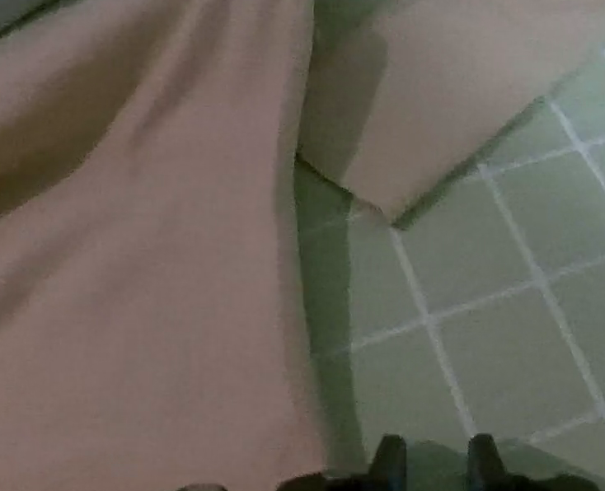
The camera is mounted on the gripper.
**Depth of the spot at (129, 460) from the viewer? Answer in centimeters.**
Around 18.0 cm.

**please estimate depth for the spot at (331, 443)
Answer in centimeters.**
Around 16.8 cm.

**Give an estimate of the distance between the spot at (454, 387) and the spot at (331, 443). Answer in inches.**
Around 1.5 in.

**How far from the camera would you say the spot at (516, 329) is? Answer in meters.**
Around 0.172 m.

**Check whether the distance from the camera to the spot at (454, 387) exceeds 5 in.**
Yes.

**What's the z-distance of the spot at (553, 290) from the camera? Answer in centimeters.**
Around 17.5 cm.

